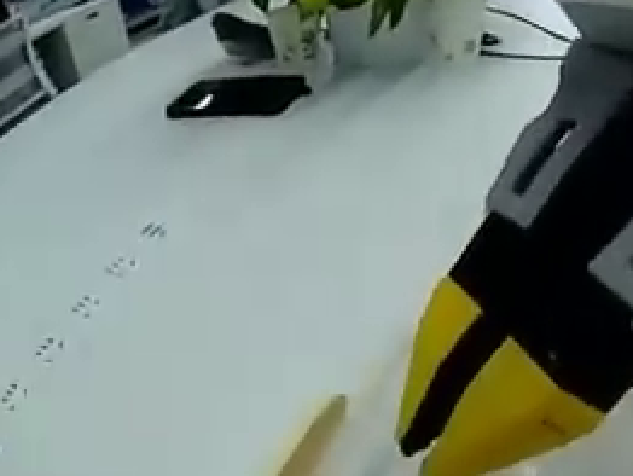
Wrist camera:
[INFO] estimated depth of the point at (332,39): 62.0 cm
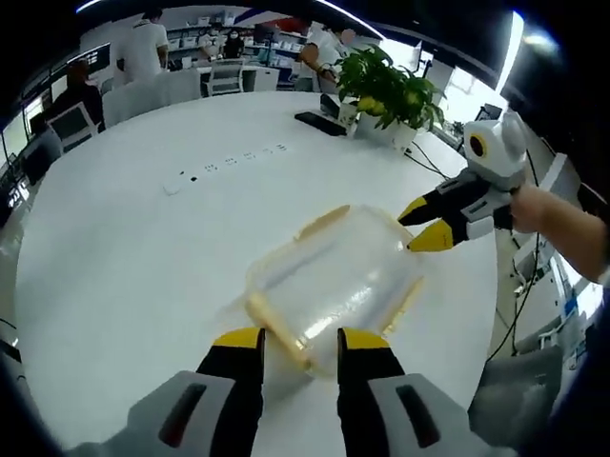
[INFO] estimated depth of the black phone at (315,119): 58.0 cm
